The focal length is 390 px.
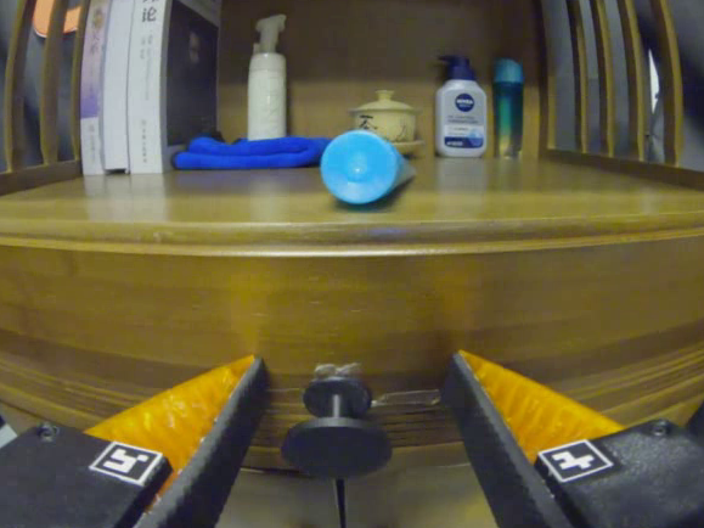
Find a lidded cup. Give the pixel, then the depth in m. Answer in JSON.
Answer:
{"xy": [386, 118], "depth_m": 0.369}

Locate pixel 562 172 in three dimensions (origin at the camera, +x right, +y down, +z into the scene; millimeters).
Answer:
(181, -84, 292)

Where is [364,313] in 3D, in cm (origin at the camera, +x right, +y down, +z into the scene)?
(0.4, 2.0, 13.6)

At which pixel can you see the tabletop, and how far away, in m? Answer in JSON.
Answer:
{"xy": [542, 209], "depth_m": 0.147}

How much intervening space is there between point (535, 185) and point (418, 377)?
0.491 feet

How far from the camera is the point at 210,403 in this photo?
113 mm

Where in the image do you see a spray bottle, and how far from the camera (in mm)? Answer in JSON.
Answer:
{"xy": [266, 84], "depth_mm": 380}

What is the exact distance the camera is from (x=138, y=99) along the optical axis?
27.8cm

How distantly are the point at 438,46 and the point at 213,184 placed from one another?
355 mm

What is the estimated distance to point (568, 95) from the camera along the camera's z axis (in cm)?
36.4

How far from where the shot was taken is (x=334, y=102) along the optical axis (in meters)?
0.430

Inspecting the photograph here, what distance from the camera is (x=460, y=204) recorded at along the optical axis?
16.1cm

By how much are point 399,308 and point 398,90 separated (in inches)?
15.20

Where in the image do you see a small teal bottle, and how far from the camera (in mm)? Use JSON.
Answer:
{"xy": [507, 106], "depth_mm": 417}

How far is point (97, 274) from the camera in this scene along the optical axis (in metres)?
0.129

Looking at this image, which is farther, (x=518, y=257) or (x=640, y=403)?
(x=640, y=403)

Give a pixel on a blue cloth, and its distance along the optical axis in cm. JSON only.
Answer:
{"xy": [251, 152], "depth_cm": 32.1}

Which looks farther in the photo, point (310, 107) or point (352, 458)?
point (310, 107)

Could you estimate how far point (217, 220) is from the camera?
0.134m

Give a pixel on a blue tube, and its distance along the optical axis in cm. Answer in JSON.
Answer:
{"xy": [361, 167], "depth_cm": 15.3}

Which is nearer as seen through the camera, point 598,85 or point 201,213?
point 201,213

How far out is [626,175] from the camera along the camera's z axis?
0.904ft

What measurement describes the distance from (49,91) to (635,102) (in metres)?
0.525
